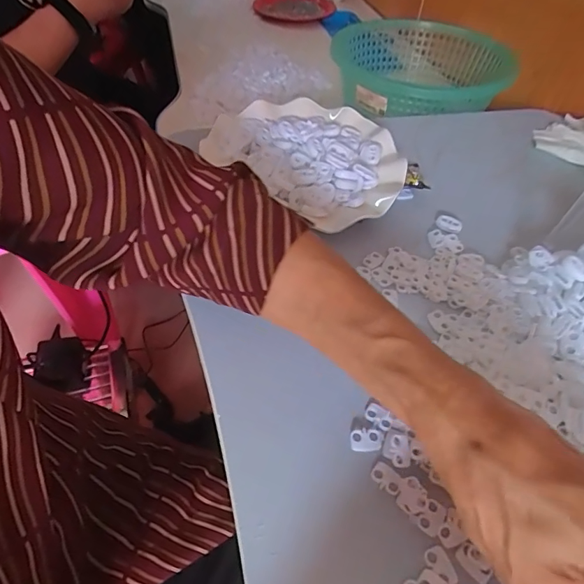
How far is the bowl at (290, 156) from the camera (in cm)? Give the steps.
Edges: (223, 114), (384, 215)
True size: about 17.9 cm
Size in the image = sqrt((384 - 223)^2 + (215 - 114)^2) = 190 px
Focal length: about 440 px
Distance = focal length * true size / size in the image = 440 * 17.9 / 190 = 41.5 cm
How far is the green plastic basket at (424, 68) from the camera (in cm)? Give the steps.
Edges: (331, 57), (517, 59)
True size: about 25.5 cm
Size in the image = sqrt((517 - 331)^2 + (59 - 57)^2) = 186 px
Distance = focal length * true size / size in the image = 440 * 25.5 / 186 = 60.3 cm
